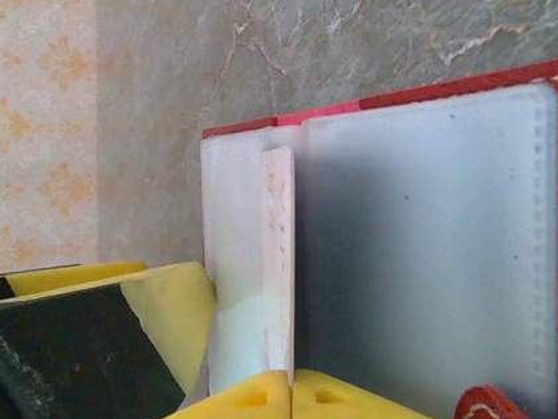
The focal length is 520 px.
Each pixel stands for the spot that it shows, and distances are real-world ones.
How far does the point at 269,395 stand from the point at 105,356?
6.7 cm

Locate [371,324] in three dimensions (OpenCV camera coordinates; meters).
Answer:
(0.018, 0.022, 0.099)

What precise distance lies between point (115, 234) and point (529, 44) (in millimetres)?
432

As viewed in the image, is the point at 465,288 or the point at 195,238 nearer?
the point at 465,288

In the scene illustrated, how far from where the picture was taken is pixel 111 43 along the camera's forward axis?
0.454m

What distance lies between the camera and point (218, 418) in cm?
7.4

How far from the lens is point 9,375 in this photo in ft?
0.402

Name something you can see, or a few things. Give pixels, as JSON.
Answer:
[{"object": "credit card", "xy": [279, 244]}]

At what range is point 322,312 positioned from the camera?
0.115 metres

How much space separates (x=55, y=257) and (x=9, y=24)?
26.2cm

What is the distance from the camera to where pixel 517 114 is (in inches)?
2.62

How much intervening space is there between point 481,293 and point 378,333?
28 millimetres

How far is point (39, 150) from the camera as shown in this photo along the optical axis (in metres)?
0.584

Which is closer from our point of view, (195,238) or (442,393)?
(442,393)

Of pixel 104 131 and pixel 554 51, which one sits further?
pixel 104 131

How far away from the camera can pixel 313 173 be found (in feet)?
0.377

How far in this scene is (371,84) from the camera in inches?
4.13

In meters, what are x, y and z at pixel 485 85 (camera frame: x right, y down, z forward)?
(0.030, -0.018, 0.073)
